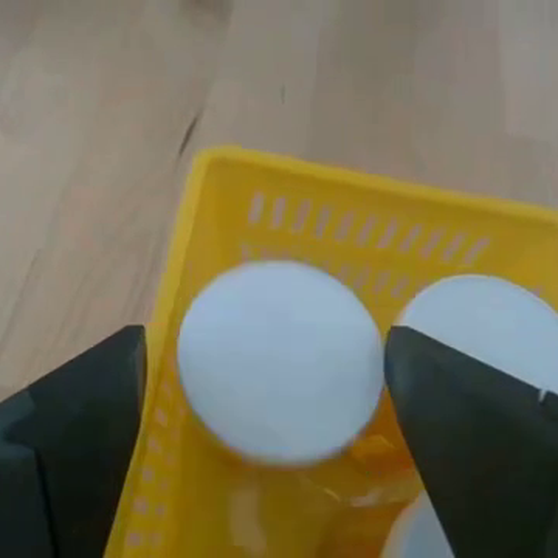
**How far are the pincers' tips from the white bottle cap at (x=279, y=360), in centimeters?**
0.5 centimeters

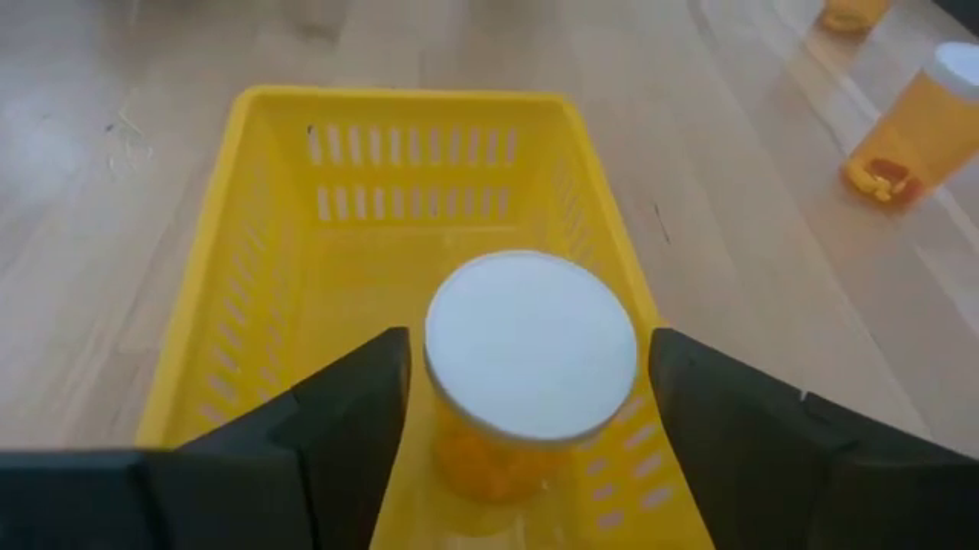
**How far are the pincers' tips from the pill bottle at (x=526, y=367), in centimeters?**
1.1 centimeters

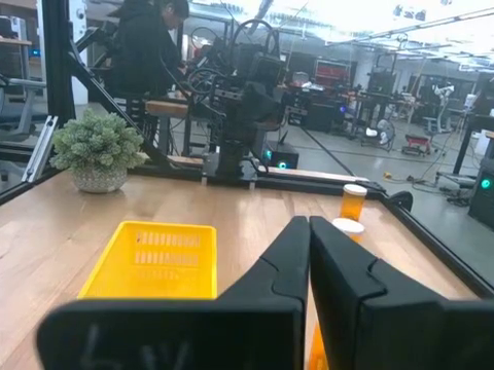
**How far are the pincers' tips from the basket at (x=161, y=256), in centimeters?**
34.2 centimeters

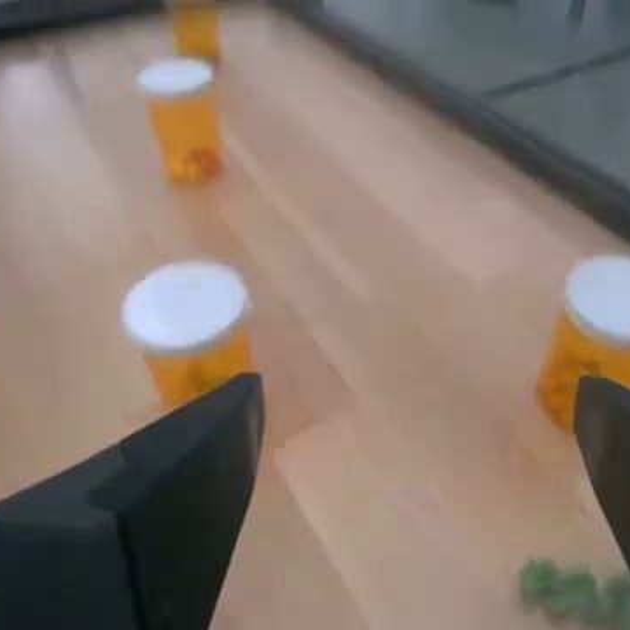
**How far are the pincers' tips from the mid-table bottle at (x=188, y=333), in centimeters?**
11.3 centimeters

